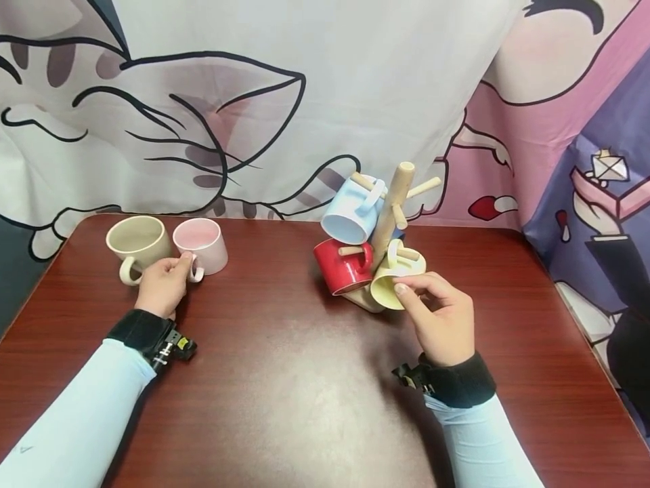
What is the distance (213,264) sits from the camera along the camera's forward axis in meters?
0.617

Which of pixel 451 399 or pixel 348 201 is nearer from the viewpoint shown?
pixel 451 399

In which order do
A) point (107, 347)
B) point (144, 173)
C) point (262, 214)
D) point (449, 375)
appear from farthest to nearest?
point (262, 214), point (144, 173), point (107, 347), point (449, 375)

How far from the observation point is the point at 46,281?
0.585 m

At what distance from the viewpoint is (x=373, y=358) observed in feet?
1.777

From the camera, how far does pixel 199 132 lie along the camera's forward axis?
21.28 inches

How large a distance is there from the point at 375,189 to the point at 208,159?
1.080 feet

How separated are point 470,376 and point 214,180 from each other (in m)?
0.559

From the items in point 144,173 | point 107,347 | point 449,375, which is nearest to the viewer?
point 449,375

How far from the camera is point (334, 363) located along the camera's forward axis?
1.744 feet

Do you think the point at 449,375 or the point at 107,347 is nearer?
the point at 449,375

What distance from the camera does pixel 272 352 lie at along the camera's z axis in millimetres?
535

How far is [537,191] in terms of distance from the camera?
613 millimetres

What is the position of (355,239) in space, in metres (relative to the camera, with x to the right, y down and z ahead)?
(0.048, -0.008, 0.502)

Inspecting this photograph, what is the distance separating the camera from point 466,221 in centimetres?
75.6

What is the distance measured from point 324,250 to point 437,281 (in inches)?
8.60

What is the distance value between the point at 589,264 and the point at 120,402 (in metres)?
0.774

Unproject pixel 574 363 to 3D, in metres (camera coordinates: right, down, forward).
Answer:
(0.445, 0.236, 0.576)

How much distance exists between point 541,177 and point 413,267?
0.997 feet

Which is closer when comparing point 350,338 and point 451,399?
point 451,399

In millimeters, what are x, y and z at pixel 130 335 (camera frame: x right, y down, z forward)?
(-250, 130, 414)

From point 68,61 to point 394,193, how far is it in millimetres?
488

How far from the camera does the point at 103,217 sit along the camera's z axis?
699mm
